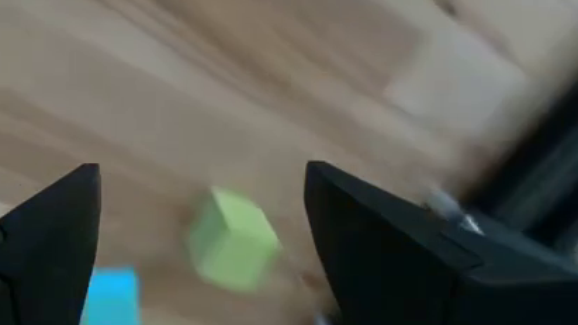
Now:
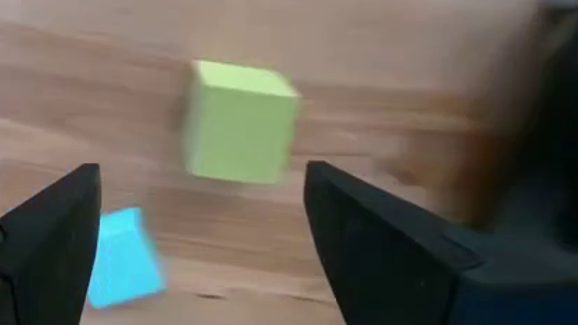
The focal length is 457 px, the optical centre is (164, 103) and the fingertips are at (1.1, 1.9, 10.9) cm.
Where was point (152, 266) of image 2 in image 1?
[138, 316]
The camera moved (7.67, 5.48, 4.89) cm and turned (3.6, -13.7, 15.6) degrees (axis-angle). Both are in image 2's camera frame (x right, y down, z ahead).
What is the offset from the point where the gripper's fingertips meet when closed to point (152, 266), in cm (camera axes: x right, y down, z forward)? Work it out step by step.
In image 1: (138, 316)
Lens distortion: small
Without the rotation = (138, 316) rotated by (-3.6, 13.7, -15.6) degrees = (315, 343)
Disparity in x = 315 - 152 = 163 px
Pixels from centre = 315 - 164 = 151 px
Depth = (focal length * move right - pixels from centre * move ahead) / disparity = (457 * 7.67 - 151 * 4.89) / 163 = (3505.19 - 738.39) / 163 = 2766.8 / 163 = 17.0 cm
Right of the camera = (x - centre x) * depth / focal length = (152 - 164) * 17.0 / 457 = -0.4 cm
Down from the camera = (y - centre y) * depth / focal length = (266 - 103) * 17.0 / 457 = 6.1 cm
Offset = (right, down, depth) - fingertips = (-0.4, 6.1, 17.0) - (1.1, 1.9, 10.9) = (-1.5, 4.2, 6.1) cm
Between the fingers? no
